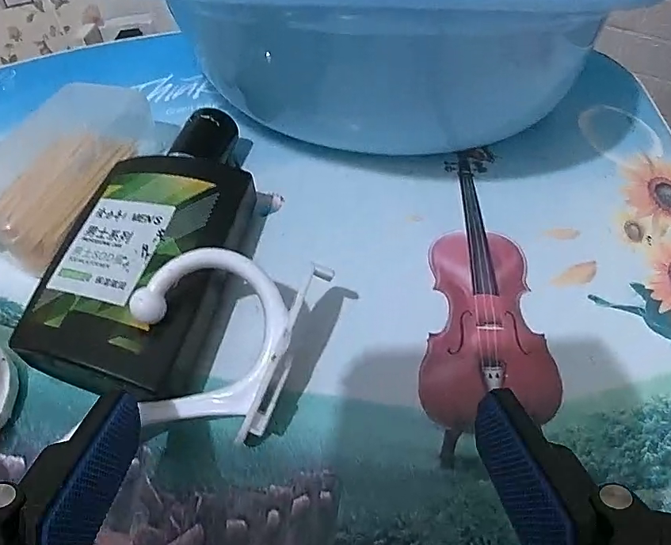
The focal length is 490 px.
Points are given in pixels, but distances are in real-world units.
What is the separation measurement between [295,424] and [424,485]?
1.58 inches

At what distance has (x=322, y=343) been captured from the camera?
149 mm

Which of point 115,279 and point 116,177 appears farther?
point 116,177

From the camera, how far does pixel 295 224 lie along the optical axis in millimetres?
178

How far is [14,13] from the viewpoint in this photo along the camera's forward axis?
687 mm

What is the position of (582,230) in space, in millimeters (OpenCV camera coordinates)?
(96, -16, 171)

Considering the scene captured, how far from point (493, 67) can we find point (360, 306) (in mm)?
89

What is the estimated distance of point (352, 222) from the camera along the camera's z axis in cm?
17.7

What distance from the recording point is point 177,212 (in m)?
0.154

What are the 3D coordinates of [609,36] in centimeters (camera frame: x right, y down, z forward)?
(42.6, -35.6, 59.6)

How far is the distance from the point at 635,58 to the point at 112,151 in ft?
2.535

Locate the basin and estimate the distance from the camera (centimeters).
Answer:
[379,64], 14.0 centimeters

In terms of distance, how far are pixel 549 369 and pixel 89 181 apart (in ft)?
0.598

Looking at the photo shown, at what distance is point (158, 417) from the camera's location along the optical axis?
0.396 feet

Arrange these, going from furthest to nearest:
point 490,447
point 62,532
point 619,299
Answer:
point 619,299 > point 490,447 > point 62,532

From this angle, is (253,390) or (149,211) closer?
(253,390)

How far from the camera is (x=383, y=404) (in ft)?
0.448

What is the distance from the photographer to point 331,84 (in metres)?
0.154
